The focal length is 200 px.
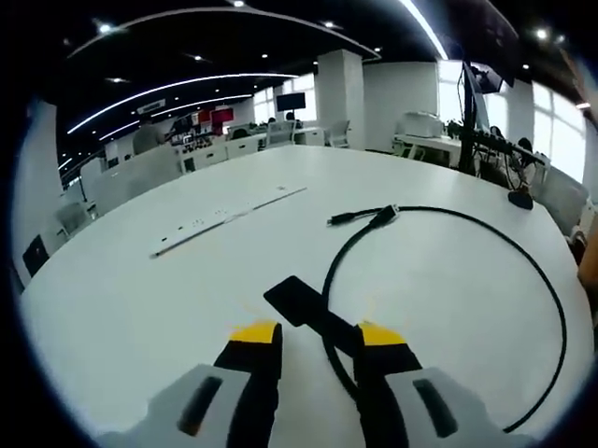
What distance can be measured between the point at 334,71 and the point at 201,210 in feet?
15.48

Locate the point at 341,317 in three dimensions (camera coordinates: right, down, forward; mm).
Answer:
(20, 63, 134)

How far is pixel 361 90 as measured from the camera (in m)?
3.66

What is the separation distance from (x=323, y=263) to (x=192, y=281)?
137 millimetres

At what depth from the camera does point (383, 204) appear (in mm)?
290

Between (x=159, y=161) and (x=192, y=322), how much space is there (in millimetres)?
853

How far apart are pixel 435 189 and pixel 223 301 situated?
0.41 m

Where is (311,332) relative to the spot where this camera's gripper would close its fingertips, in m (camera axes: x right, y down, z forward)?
(0.001, 0.020, 0.000)

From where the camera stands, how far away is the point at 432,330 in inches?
4.39

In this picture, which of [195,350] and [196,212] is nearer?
[195,350]

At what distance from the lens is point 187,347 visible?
0.11 m

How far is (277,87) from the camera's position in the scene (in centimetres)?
537.8

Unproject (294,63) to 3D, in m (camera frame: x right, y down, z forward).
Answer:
(-0.527, -4.640, 3.971)

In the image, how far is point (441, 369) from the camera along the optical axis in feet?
0.28

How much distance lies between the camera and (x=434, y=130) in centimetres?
182.3

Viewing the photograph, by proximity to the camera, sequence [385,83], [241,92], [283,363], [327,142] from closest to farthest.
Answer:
[283,363], [327,142], [385,83], [241,92]

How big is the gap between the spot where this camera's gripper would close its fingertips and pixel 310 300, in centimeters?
2.7

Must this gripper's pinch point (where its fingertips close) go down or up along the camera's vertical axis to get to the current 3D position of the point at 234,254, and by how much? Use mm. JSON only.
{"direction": "up", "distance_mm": 24}

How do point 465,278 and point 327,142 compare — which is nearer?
point 465,278

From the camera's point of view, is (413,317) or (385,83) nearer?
(413,317)

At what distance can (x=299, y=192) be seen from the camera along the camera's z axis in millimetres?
355

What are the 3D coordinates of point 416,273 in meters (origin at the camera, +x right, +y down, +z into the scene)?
(0.096, 0.039, 0.164)

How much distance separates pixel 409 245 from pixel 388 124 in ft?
17.32

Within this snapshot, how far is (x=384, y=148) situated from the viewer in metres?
4.67

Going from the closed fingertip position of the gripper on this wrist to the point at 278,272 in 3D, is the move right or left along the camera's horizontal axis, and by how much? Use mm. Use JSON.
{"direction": "left", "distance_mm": 30}

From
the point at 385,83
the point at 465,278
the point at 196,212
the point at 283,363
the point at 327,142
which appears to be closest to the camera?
the point at 283,363

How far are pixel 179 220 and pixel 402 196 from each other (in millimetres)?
394
